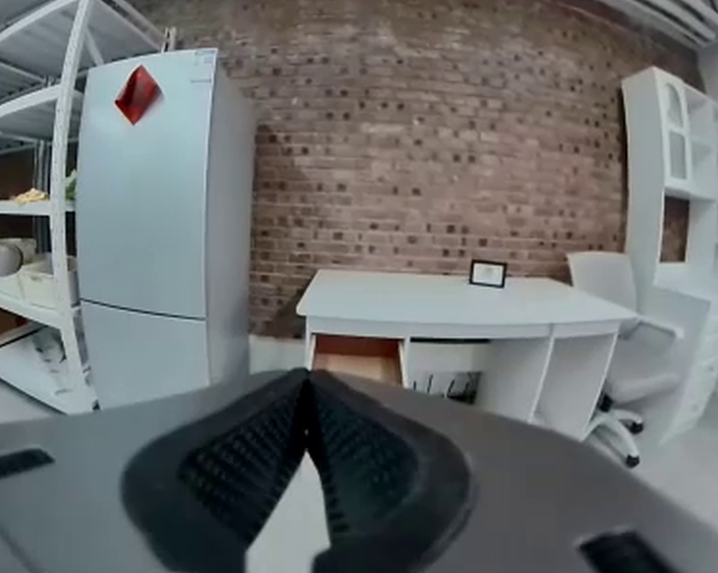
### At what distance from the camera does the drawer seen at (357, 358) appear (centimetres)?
103.8

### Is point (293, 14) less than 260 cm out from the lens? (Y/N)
Y

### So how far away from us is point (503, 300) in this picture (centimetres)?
108.1

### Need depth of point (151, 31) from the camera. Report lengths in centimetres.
83.1

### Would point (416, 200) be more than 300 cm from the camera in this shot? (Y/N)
N

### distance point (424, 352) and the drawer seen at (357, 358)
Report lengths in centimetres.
51.5

